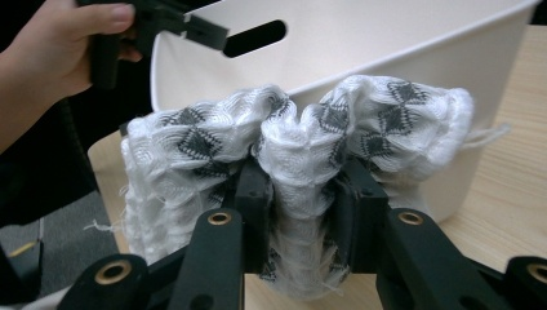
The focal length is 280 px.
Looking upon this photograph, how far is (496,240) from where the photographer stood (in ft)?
0.606

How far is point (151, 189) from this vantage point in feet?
0.293

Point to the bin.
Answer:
[387,39]

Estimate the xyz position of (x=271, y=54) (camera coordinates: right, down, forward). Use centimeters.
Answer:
(-0.2, -10.8, 30.4)

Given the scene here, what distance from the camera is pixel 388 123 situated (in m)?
0.087

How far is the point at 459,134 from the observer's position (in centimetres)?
8.2

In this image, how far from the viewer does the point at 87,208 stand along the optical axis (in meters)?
1.256

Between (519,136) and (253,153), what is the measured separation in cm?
27.7

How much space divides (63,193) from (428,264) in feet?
4.135

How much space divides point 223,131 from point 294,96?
1.05 inches

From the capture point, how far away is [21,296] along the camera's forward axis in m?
0.950

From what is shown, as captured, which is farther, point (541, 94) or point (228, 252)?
point (541, 94)

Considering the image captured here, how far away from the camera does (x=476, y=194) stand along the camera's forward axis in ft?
0.704

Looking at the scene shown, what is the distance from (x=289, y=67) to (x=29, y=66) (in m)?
0.248

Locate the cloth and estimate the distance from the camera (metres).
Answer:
(387, 110), 0.086 metres

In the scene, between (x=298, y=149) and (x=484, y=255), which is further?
(x=484, y=255)

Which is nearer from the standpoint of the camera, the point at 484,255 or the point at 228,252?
the point at 228,252

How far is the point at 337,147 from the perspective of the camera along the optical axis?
0.079 meters

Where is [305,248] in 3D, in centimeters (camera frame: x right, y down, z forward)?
(1.0, 3.0, 8.8)
